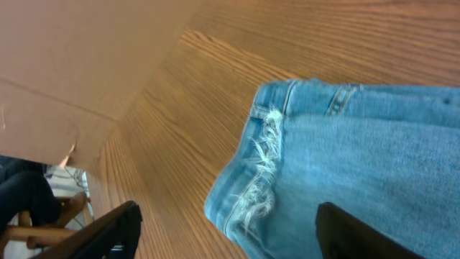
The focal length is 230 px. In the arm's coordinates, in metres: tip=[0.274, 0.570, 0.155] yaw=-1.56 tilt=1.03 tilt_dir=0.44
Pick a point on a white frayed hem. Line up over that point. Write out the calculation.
White frayed hem: at (262, 165)
Spot straight below the gripper: (328, 232)
Gap right in the picture: about -0.046 m
Gap up in the picture: about 0.063 m
Picture right, in the arm's axes = (cos(yaw), sin(yaw)) = (cos(-1.56), sin(-1.56)) = (0.011, -1.000)
Picture up, in the arm's axes = (-sin(yaw), cos(yaw)) = (1.000, 0.011)
Move = gap right * picture right + gap up * picture up = -0.046 * (0.011, -1.000) + 0.063 * (1.000, 0.011) = (0.062, 0.047) m
Target = tip + move = (0.274, 0.570) + (0.062, 0.047) = (0.336, 0.617) m
Distance to move = sqrt(0.062^2 + 0.047^2) = 0.078 m
Lined up before moving (within 0.02 m)? 0.078 >= 0.02, so no
